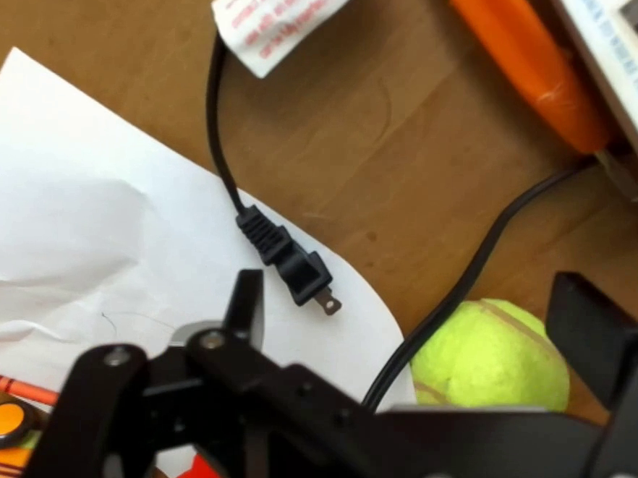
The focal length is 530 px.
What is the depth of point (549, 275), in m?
0.23
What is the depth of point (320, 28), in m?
0.18
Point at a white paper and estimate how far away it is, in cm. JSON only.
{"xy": [87, 249], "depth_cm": 23.9}
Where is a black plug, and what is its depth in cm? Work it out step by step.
Pixel: (305, 275)
Endpoints: (249, 206), (334, 313)
Apparent span = √((334 − 249)² + (313 − 206)²) = 137 px
Actual span ≈ 6.0 cm
Distance from the camera = focal length × actual span ÷ apparent span = 530 × 6.0 ÷ 137 = 23.2 cm
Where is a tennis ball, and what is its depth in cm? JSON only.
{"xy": [489, 361], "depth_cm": 19.9}
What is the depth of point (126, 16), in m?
0.19
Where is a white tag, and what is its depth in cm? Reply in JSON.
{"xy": [276, 2], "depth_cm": 15.4}
